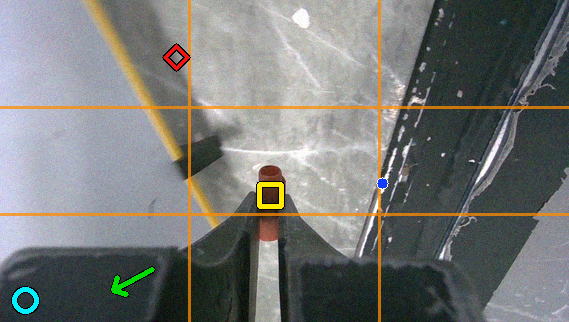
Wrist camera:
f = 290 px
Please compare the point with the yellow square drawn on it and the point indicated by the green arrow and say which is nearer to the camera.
The point indicated by the green arrow
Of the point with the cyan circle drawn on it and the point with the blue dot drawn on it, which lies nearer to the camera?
The point with the cyan circle drawn on it
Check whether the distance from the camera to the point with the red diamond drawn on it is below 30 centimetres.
Yes
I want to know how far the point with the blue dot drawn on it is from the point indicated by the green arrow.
About 20.0 centimetres
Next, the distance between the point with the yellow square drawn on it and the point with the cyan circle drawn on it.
About 10.7 centimetres
